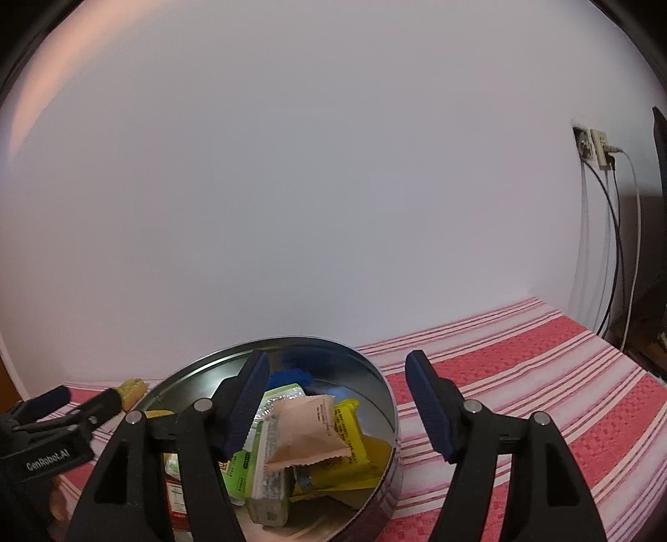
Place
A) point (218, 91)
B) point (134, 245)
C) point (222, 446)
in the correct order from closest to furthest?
point (222, 446)
point (218, 91)
point (134, 245)

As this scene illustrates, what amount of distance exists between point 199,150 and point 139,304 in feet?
0.827

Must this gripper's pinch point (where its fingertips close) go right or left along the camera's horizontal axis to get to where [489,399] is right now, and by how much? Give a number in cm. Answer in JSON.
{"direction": "right", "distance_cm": 15.1}

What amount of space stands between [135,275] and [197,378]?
208 millimetres

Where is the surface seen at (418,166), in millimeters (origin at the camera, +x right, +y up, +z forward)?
(100, 144, 288)

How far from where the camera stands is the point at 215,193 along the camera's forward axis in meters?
0.286

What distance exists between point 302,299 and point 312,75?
0.293 metres

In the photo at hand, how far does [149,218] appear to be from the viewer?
28.5 centimetres

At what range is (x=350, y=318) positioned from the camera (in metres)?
0.344

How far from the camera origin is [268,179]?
286mm

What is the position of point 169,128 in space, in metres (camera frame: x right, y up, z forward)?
(-0.229, 0.210, 0.247)

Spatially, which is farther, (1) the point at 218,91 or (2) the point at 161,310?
(2) the point at 161,310

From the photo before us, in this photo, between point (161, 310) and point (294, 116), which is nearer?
point (294, 116)

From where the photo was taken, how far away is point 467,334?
32.5 centimetres

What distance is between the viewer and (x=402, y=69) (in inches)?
9.34

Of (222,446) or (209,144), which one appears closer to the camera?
(222,446)

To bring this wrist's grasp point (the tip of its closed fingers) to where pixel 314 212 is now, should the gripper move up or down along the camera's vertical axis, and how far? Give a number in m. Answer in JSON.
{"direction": "up", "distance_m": 0.121}

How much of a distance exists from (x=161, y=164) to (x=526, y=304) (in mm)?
597

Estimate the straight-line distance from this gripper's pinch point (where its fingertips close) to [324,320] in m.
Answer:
0.214

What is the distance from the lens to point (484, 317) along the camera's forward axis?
1.145 feet

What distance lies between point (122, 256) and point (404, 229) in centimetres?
42.2

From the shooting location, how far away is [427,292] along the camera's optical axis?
1.117 feet

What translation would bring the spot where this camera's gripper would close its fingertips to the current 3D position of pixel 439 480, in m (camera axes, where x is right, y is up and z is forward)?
(0.077, -0.116, 0.014)

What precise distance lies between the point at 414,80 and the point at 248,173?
9.62 inches

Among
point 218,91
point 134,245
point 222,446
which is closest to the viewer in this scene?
point 222,446

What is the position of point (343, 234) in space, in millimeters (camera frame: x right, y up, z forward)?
(7, 58, 312)

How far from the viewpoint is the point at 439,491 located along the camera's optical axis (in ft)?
0.437
